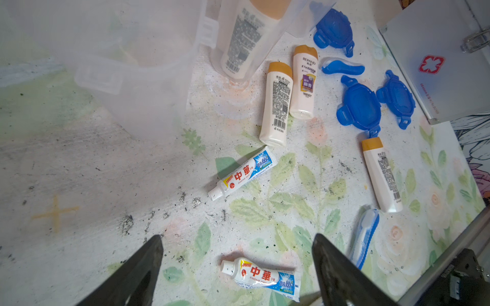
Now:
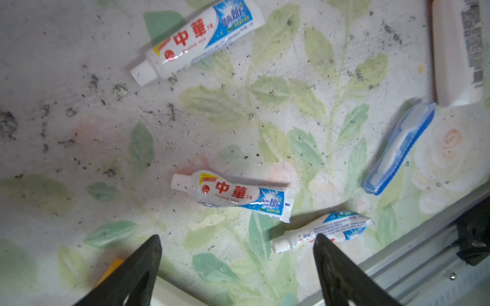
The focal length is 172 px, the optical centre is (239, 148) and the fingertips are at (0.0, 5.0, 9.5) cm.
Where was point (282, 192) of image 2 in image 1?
[292, 275]
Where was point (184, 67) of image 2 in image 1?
[236, 189]
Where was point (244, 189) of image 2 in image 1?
[269, 273]
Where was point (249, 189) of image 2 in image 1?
[272, 273]
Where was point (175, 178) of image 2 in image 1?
[225, 264]
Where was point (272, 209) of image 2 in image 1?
[287, 289]
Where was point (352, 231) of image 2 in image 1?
out of view
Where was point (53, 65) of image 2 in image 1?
[163, 187]
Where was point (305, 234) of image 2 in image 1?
out of view
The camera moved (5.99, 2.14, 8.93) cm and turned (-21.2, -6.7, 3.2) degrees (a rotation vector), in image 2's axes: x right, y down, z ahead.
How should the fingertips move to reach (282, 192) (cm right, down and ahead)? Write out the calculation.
Same point in image 1: (292, 275)
Lens distortion: small
With the camera's turn undone = (292, 275) rotated by (21.2, 6.7, -3.2) degrees = (309, 195)
Parallax in x = 309 − 282 = 27 px
Pixels from centre = 309 − 239 = 70 px
Depth = (focal length × move right − pixels from centre × move ahead) ÷ parallax = (172 × 5.99 − 70 × 8.93) ÷ 27 = (1030.28 − 625.1) ÷ 27 = 405.18 ÷ 27 = 15.0 cm
Right of the camera ≈ 3.7 cm
Down from the camera ≈ 3.6 cm
From the fingertips = (right, down, depth) − fingertips = (3.7, 3.6, 15.0) − (0.0, 5.0, 9.5) = (3.7, -1.4, 5.5) cm
Would closing now pinch that exact spot? no
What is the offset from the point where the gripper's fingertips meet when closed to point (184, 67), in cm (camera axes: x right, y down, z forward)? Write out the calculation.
Same point in image 1: (236, 189)
Lens distortion: small
With the camera's turn undone = (236, 189) rotated by (21.2, 6.7, -3.2) degrees = (257, 124)
Parallax in x = 257 − 184 = 73 px
Pixels from centre = 257 − 239 = 18 px
Depth = (focal length × move right − pixels from centre × move ahead) ÷ parallax = (172 × 5.99 − 18 × 8.93) ÷ 73 = (1030.28 − 160.74) ÷ 73 = 869.54 ÷ 73 = 11.9 cm
Right of the camera ≈ -3.8 cm
Down from the camera ≈ -5.2 cm
From the fingertips = (right, down, depth) − fingertips = (-3.8, -5.2, 11.9) − (0.0, 5.0, 9.5) = (-3.8, -10.2, 2.4) cm
Would closing now pinch that exact spot? no
